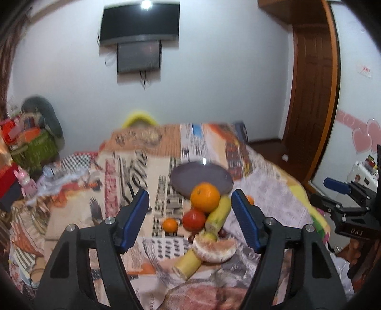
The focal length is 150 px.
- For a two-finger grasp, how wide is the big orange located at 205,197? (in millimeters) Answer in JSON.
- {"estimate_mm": 66}
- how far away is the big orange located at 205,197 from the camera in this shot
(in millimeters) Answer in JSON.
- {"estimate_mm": 303}
